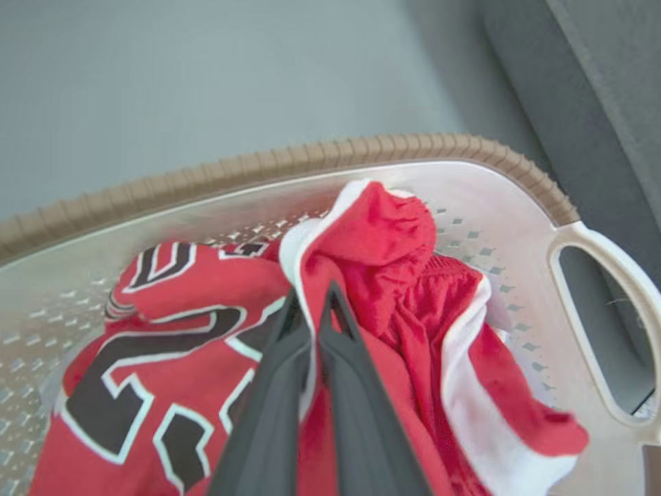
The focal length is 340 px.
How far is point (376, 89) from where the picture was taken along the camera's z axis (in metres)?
0.366

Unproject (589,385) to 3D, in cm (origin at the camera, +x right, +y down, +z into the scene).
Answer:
(13.8, 7.3, 18.0)

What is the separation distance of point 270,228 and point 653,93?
0.296m

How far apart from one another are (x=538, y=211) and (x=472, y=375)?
90 millimetres

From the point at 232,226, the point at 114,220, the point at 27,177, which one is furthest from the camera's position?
the point at 27,177

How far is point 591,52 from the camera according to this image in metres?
0.278

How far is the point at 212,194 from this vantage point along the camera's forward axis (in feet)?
0.437

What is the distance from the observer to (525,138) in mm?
411

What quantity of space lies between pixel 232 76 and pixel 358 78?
131 mm

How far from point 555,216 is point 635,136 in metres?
0.169

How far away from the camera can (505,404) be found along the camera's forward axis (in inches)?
6.21

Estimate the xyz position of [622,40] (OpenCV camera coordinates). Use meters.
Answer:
(0.217, -0.155, 0.258)

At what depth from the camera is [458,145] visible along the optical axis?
164 mm

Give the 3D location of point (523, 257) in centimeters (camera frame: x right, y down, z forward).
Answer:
(10.8, 0.5, 19.3)

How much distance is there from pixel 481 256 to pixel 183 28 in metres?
0.328

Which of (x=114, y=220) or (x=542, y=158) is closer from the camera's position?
(x=114, y=220)

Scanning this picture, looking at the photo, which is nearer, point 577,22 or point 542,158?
point 577,22

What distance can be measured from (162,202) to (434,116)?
33.7 cm

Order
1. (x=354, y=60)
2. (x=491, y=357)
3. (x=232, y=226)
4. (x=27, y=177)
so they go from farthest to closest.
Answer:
(x=354, y=60) > (x=27, y=177) > (x=491, y=357) > (x=232, y=226)

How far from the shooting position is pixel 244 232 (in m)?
0.164

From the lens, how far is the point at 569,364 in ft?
0.616

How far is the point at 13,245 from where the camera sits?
0.326ft
